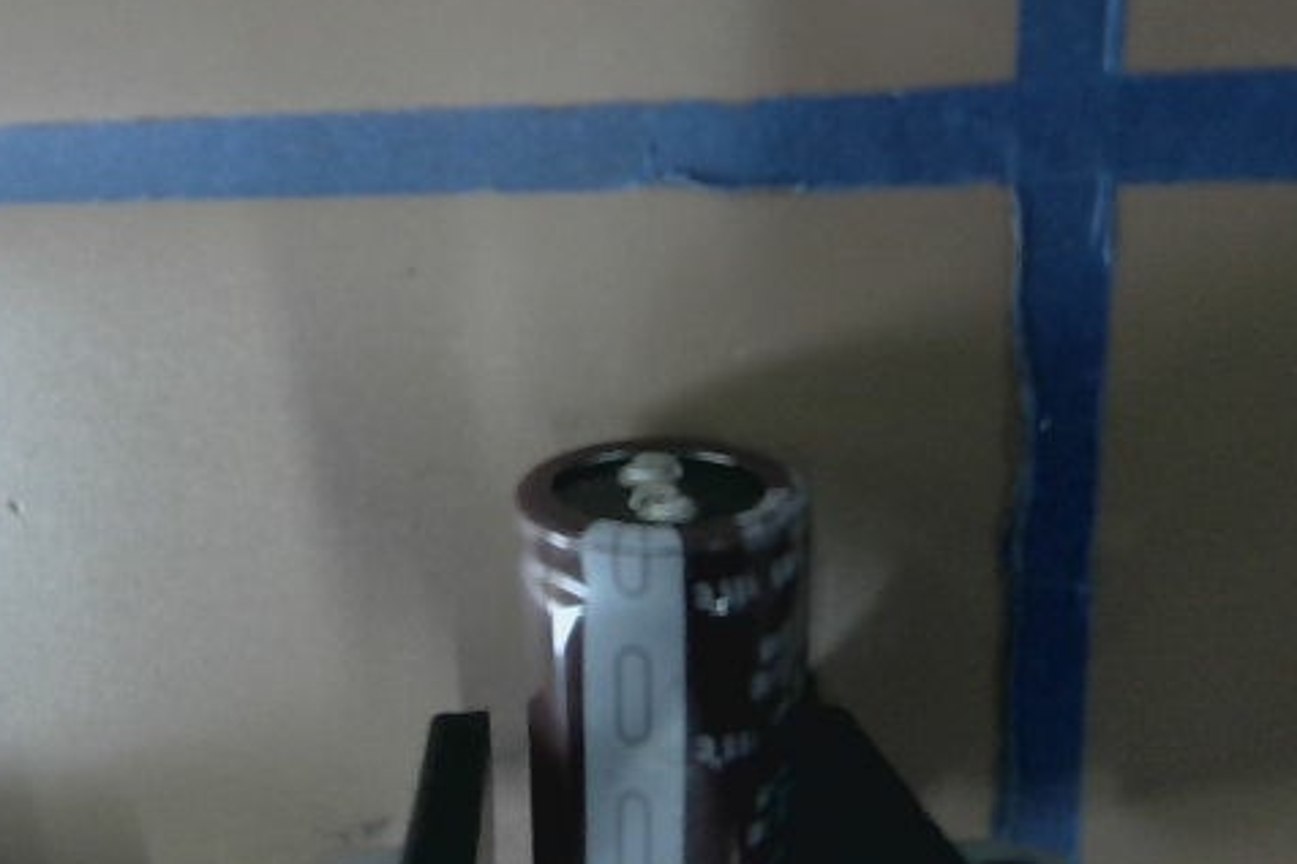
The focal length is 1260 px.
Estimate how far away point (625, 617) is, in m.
0.121
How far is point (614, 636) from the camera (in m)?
0.122
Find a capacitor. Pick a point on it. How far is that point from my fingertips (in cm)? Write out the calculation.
Where the fingertips would meet: at (639, 789), depth ~ 16.0 cm
Capacitor: at (663, 549), depth ~ 11.9 cm
Ahead = object depth - fingertip depth = 11.9 - 16.0 = -4.1 cm
Right of the fingertips ~ -0.1 cm
Down from the fingertips ~ -3.8 cm
Straight-line distance = sqrt(ahead**2 + right**2 + down**2) = sqrt((-4.1)**2 + (-0.1)**2 + (-3.8)**2) = 5.6 cm
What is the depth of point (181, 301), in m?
0.156
